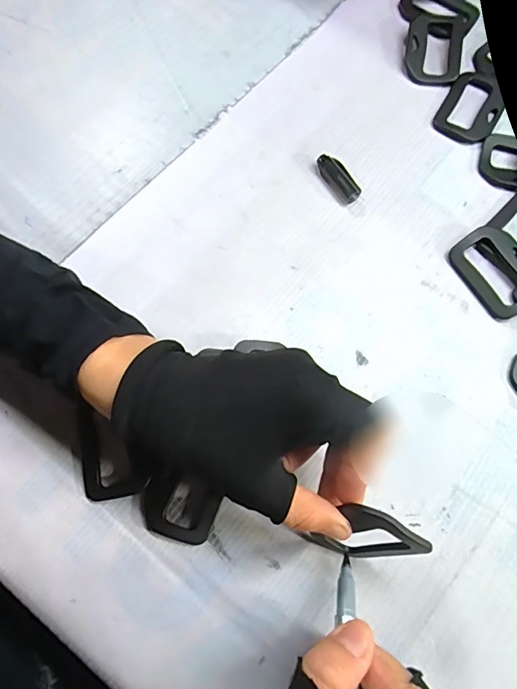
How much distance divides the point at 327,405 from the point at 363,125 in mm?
242

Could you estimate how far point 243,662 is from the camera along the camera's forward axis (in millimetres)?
227

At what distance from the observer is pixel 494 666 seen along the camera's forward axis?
8.89 inches

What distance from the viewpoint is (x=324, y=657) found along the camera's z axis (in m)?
0.180

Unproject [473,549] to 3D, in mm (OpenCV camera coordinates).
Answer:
(118, 113, 242)

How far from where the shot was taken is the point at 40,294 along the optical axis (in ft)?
0.698

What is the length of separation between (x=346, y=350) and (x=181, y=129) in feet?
0.664

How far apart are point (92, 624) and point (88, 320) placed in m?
0.162

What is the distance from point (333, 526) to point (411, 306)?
0.152 meters

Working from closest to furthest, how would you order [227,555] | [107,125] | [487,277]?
1. [227,555]
2. [487,277]
3. [107,125]

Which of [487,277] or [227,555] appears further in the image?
[487,277]

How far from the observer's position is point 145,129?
0.324 meters

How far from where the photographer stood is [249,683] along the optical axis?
0.737 ft

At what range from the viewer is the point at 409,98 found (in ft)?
1.107

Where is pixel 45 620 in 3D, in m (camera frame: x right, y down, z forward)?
(-0.114, 0.148, 0.236)

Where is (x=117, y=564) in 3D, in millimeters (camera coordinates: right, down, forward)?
(-77, 121, 240)

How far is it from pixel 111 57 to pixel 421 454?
14.57 inches

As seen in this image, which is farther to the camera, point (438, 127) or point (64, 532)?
point (438, 127)

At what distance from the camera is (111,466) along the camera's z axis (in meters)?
0.254

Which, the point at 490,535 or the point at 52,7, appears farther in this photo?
the point at 52,7

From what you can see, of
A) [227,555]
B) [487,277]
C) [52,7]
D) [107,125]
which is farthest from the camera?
[52,7]

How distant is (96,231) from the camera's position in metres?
0.299

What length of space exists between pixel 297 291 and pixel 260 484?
0.458 ft
